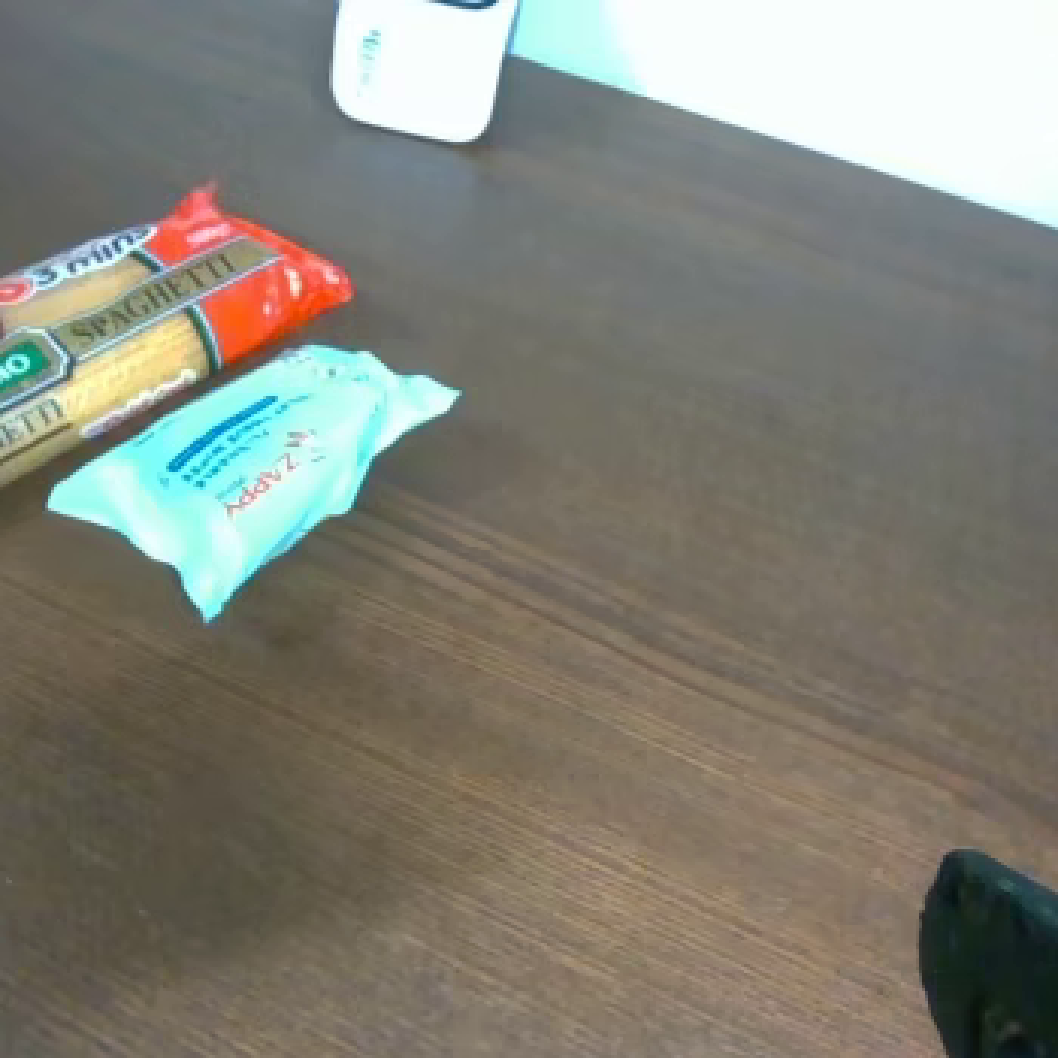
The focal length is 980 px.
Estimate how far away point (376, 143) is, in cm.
54.4
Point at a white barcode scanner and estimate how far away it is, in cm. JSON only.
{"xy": [424, 80], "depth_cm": 52.9}
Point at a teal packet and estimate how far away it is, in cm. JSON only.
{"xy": [243, 470], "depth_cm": 32.5}
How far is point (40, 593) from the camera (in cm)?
32.5
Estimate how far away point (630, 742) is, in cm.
31.8
